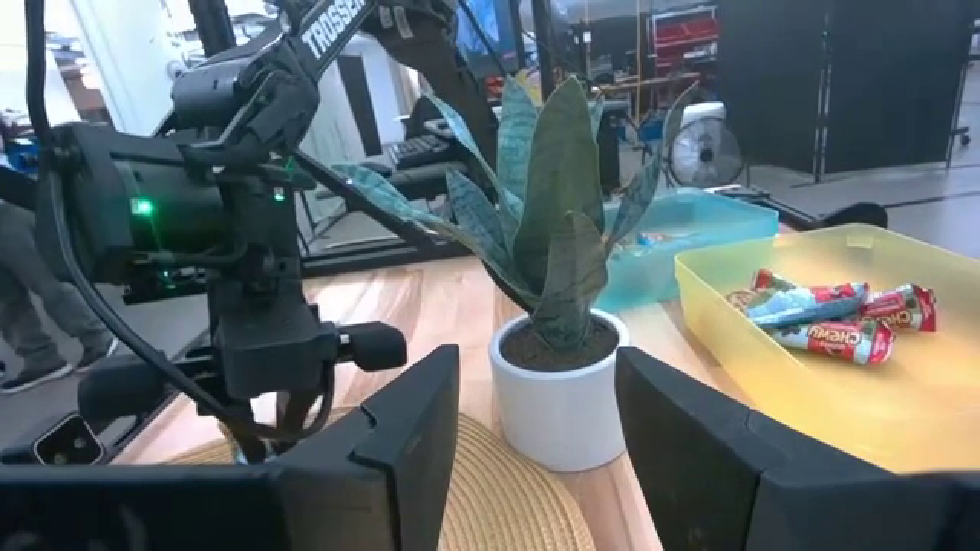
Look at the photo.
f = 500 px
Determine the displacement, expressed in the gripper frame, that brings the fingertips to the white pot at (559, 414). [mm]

30 millimetres right, 126 millimetres down, 158 millimetres forward

